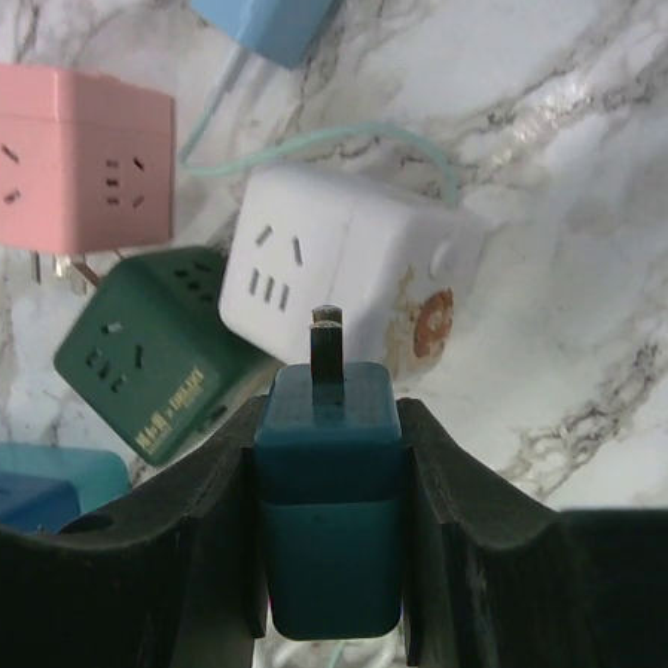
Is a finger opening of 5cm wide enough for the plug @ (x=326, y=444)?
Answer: Yes.
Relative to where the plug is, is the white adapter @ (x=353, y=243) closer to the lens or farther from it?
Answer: Farther.
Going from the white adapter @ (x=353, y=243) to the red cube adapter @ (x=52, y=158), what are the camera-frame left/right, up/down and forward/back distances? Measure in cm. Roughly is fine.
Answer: Left 10cm, up 3cm, forward 3cm.
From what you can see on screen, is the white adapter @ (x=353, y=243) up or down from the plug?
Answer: Up.
